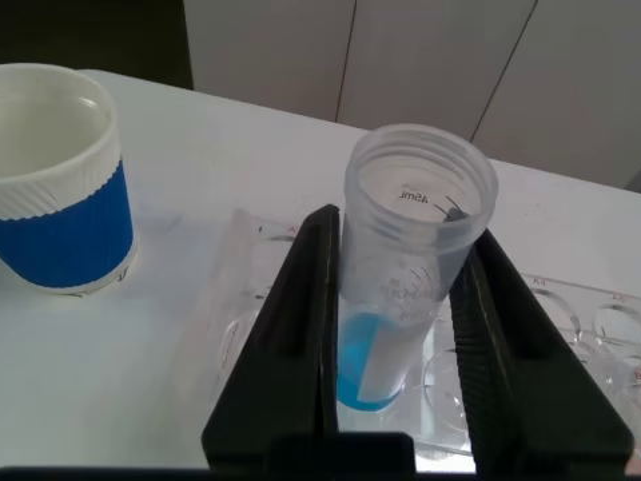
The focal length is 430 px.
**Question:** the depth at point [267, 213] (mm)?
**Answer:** 286 millimeters.

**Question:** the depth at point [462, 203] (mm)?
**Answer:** 103 millimeters.

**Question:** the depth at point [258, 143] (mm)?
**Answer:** 326 millimeters.

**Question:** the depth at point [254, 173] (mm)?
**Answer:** 307 millimeters.

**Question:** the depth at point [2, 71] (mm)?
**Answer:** 198 millimeters.

